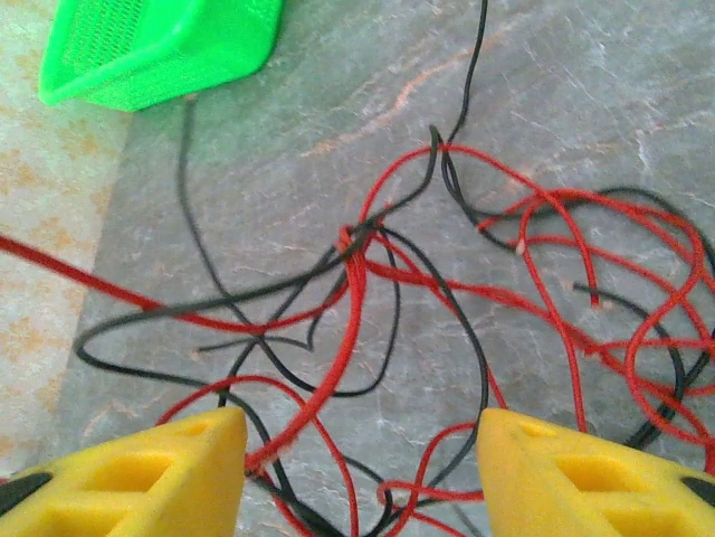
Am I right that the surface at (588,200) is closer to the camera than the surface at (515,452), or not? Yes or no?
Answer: no
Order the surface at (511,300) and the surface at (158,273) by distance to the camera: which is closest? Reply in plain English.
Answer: It's the surface at (511,300).
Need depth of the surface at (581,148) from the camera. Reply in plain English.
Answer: Looks like 23.1 cm.
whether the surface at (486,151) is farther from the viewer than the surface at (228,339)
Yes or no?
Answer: no
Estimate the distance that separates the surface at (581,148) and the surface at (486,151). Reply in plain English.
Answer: ~5.3 cm
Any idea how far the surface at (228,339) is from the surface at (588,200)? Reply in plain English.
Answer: roughly 29.0 cm
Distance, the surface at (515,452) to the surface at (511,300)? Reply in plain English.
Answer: Looks like 17.1 cm.
